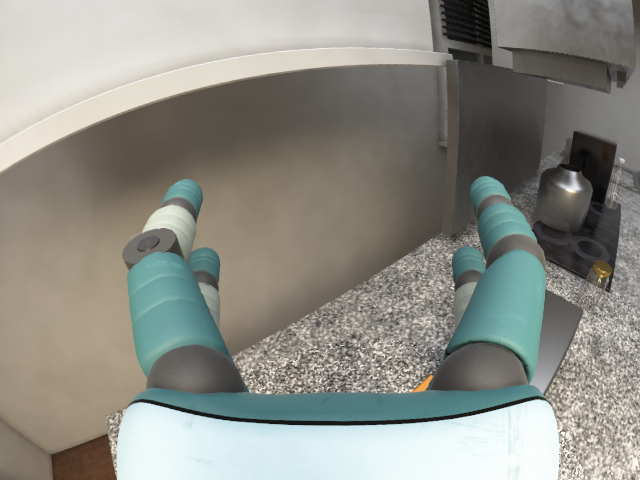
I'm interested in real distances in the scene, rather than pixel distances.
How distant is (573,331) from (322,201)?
1.249 meters

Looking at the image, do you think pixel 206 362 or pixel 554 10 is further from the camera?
pixel 554 10

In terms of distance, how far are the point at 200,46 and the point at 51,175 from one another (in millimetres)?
813

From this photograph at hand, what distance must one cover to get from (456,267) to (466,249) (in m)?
0.012

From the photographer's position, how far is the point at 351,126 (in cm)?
139.6

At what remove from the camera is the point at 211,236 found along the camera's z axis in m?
1.198

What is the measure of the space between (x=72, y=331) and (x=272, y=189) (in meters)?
1.155

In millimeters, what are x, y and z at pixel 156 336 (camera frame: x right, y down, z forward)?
(-31, 18, 47)

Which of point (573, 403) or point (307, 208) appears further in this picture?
point (307, 208)

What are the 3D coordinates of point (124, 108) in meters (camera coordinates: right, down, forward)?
(-0.289, -0.194, 0.331)

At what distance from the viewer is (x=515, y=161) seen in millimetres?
1095

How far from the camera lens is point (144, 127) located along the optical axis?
86.7cm

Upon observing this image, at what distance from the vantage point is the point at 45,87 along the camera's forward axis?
0.902 feet

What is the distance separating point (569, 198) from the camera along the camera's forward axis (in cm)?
77.6

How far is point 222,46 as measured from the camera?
1.411ft

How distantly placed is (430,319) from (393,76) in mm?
1347

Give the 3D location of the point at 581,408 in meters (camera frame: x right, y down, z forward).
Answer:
(0.547, 0.353, 0.357)

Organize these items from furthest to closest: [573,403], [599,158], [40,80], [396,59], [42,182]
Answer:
1. [599,158]
2. [42,182]
3. [396,59]
4. [573,403]
5. [40,80]

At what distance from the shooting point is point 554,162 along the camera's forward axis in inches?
60.86

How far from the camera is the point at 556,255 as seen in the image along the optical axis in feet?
2.472

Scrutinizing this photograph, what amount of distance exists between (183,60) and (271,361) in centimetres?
64.7

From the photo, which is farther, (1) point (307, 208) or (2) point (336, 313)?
(1) point (307, 208)

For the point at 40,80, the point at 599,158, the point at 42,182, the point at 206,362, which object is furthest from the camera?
the point at 599,158
